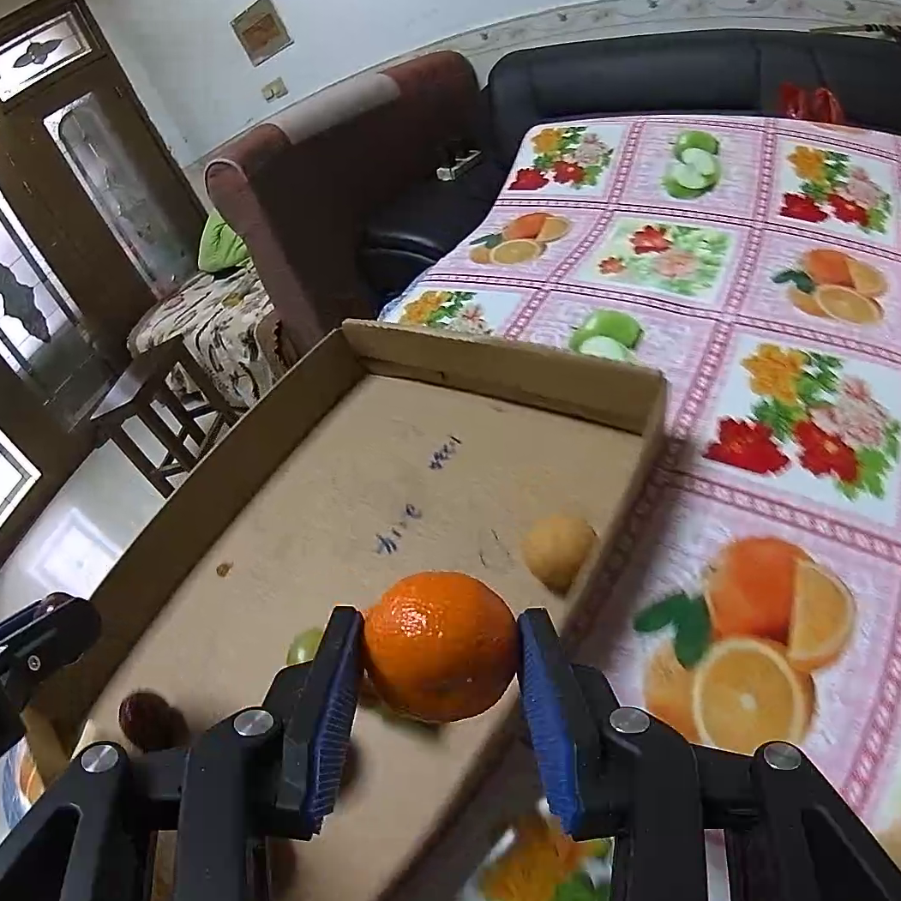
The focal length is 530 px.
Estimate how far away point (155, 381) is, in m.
1.53
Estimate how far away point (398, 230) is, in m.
1.24
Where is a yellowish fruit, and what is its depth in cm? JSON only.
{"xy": [558, 544], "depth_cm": 18.7}
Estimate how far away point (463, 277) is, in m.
0.38
